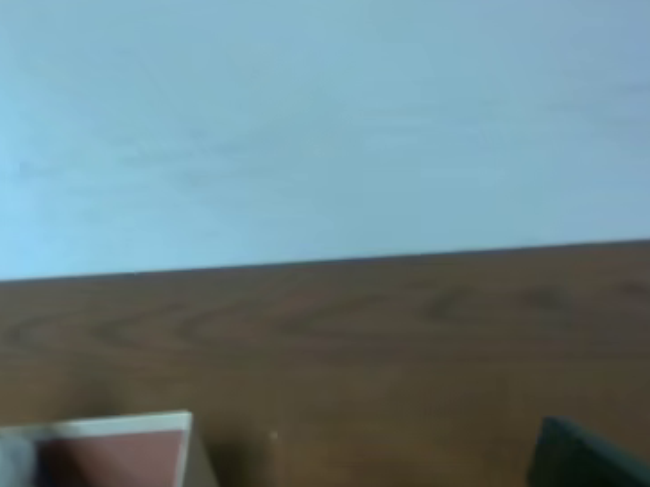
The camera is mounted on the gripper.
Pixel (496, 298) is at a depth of 21.7 inches.
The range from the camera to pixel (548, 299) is 21.3 inches.
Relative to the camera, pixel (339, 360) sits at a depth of 19.9 inches.
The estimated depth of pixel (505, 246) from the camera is 24.1 inches.
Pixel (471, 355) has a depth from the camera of 19.5 inches.
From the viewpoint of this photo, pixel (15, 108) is 22.2 inches away.
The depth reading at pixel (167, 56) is 20.7 inches.
